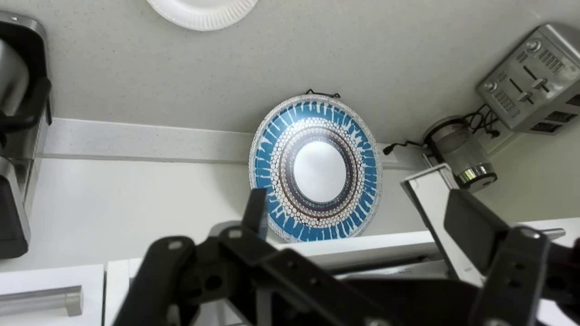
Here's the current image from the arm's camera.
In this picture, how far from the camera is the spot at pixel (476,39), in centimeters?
90.1 cm

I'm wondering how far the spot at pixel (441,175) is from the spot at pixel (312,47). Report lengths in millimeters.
600 mm

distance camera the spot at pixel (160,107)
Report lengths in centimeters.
81.7 cm

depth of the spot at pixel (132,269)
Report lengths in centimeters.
32.7 cm

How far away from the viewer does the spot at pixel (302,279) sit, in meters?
0.087 m

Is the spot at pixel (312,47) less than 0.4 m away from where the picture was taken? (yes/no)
no

